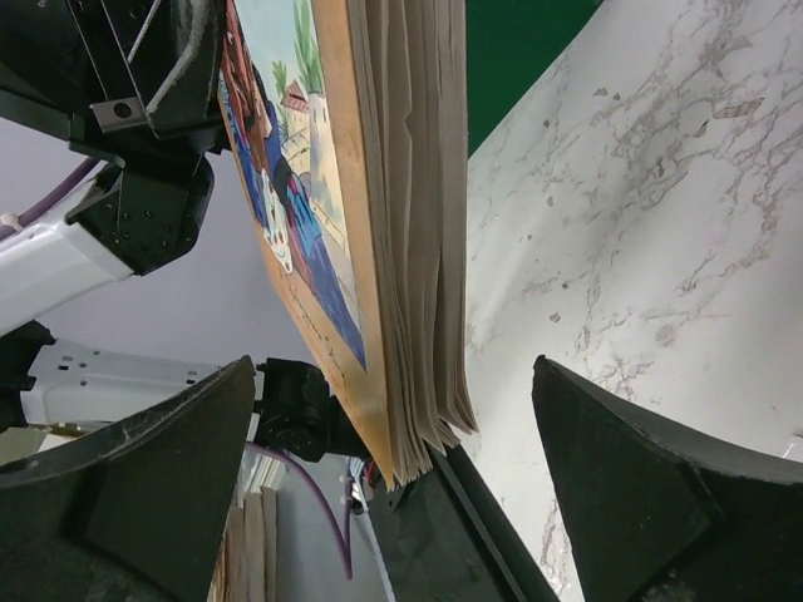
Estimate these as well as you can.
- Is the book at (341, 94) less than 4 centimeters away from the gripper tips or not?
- No.
